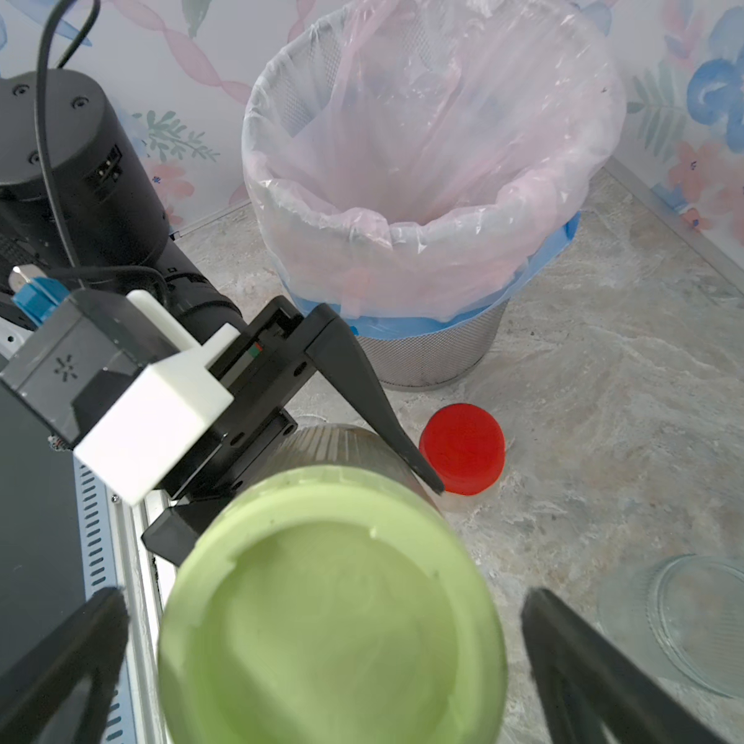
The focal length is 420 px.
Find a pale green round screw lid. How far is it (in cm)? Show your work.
Location: (329, 637)
Edges: (167, 604), (493, 604)
Size in the image = 493 - 167 = 326 px
Physical size ≈ 6.8 cm
Distance from the camera = focal length * physical size / size in the image = 420 * 6.8 / 326 = 8.8 cm
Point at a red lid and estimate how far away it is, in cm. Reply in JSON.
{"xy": [462, 442], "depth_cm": 35.1}
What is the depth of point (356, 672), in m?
0.093
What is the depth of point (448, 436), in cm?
35.6
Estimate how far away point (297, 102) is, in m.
0.365
